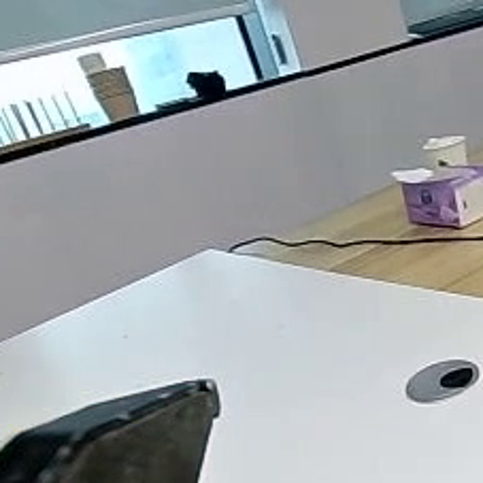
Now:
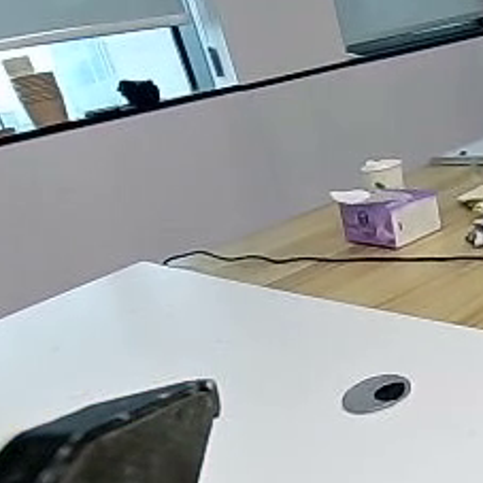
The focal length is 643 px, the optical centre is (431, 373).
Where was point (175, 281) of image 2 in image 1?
[240, 268]
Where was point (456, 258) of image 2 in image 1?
out of view
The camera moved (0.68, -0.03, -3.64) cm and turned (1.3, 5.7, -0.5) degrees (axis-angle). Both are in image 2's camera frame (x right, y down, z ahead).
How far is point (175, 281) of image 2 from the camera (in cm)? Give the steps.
Match in image 1: (240, 268)
Lens distortion: small
Without the rotation = (240, 268) rotated by (-1.3, -5.7, 0.5) degrees = (170, 277)
Shift in x = 170 − 175 = -5 px, too small to triangulate
Estimated depth ≈ 97.8 cm
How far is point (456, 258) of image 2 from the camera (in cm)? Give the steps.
Match in image 1: out of view, so can't triangulate
Estimated depth ≈ 86.1 cm
